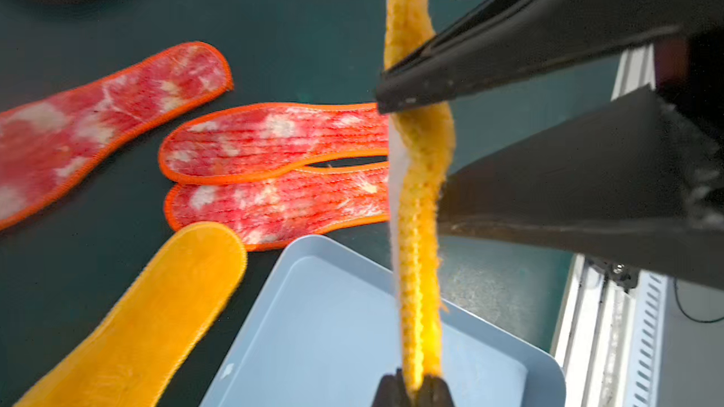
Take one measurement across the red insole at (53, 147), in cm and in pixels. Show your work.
True size: about 7.0 cm
Edges: (30, 103), (73, 185)
Apparent size = sqrt((73 - 30)^2 + (185 - 103)^2) = 93 px
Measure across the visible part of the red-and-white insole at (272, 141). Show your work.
True size: about 6.7 cm
Edges: (266, 103), (278, 174)
Apparent size = sqrt((278 - 266)^2 + (174 - 103)^2) = 72 px
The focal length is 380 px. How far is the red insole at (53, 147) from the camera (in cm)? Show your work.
Depth = focal length * true size / apparent size = 380 * 7.0 / 93 = 28.6 cm
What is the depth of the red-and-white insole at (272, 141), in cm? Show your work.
Depth = focal length * true size / apparent size = 380 * 6.7 / 72 = 35.4 cm
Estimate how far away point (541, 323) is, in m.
0.391
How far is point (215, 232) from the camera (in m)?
0.301
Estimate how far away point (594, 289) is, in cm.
42.7
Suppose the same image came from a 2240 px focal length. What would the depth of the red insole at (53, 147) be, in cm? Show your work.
Depth = focal length * true size / apparent size = 2240 * 7.0 / 93 = 168.6 cm
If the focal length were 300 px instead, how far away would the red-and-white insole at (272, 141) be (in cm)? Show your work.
Depth = focal length * true size / apparent size = 300 * 6.7 / 72 = 27.9 cm
